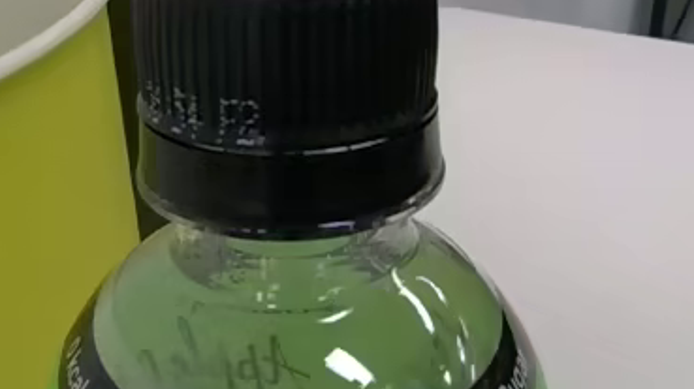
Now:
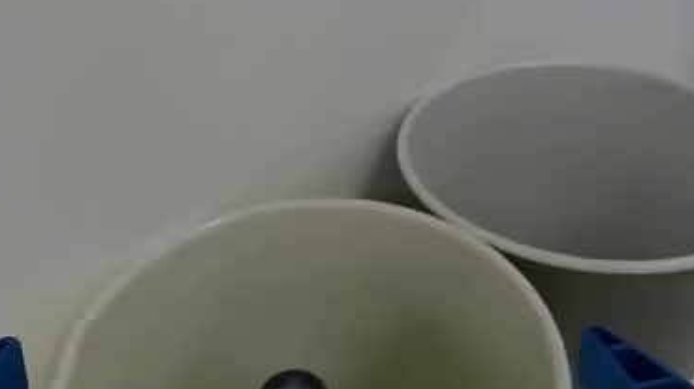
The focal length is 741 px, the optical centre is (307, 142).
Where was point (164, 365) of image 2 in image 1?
out of view
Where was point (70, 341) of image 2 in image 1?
out of view
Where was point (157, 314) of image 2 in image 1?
out of view
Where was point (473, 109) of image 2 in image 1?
out of view
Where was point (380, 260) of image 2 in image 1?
out of view
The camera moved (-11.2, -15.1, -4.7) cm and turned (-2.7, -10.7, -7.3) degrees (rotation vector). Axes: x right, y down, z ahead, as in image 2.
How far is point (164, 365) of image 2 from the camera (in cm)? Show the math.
Same point in image 1: out of view, so can't triangulate
Depth ≈ 36.8 cm
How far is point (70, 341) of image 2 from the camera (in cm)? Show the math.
Same point in image 1: out of view, so can't triangulate
Depth ≈ 31.8 cm
